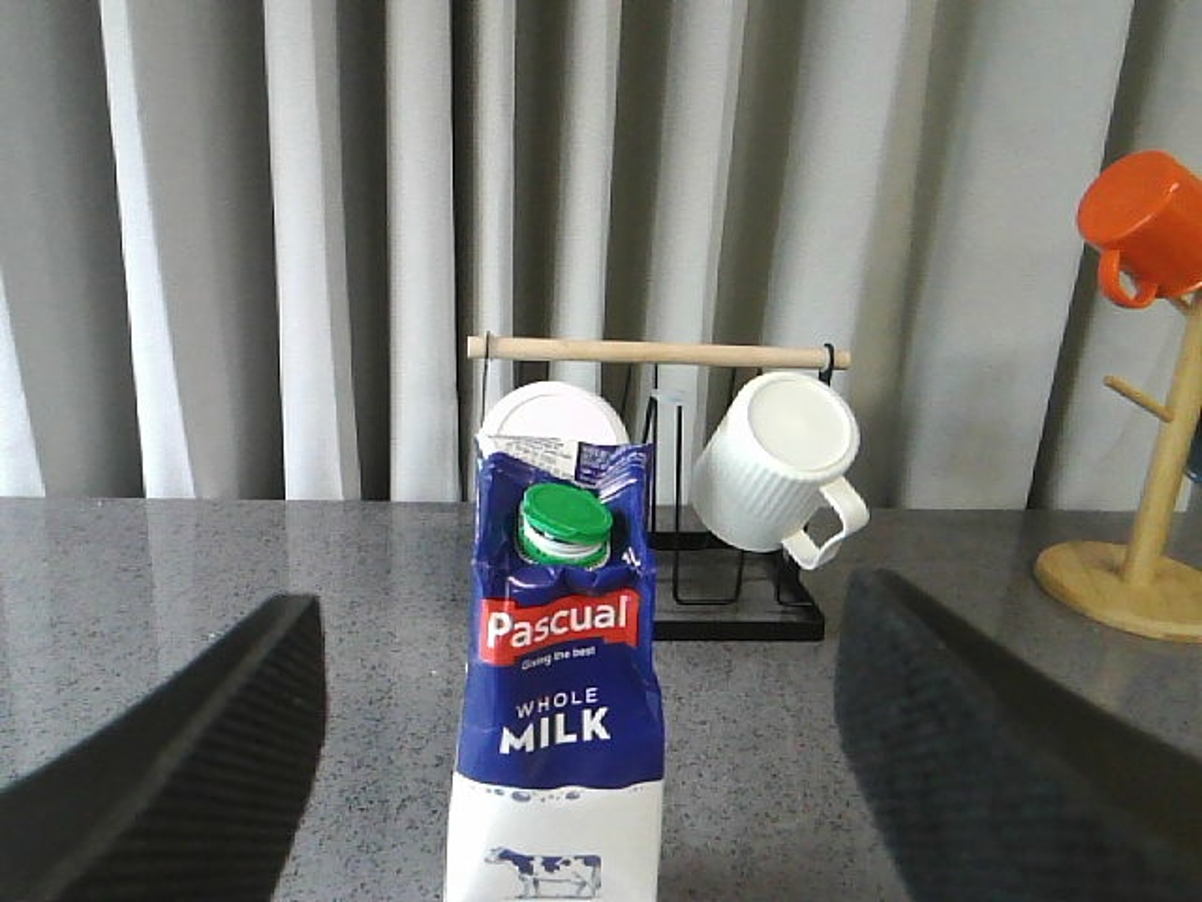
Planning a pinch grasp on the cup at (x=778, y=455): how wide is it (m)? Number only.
0.098
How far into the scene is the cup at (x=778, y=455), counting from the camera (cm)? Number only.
52.7
